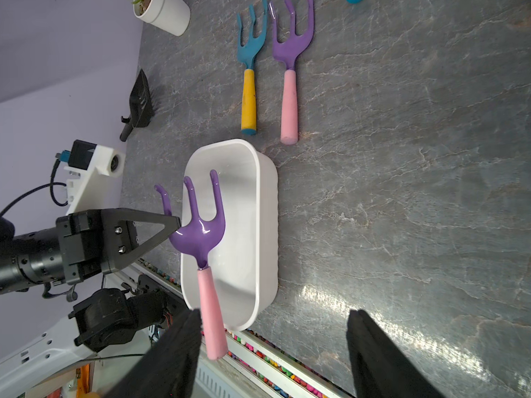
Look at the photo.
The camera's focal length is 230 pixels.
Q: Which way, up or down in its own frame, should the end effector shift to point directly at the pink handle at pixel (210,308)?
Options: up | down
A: down
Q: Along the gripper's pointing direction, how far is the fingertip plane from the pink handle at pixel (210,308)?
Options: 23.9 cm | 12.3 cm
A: 12.3 cm
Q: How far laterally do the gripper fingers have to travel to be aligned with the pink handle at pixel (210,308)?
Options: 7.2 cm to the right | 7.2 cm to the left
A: 7.2 cm to the left
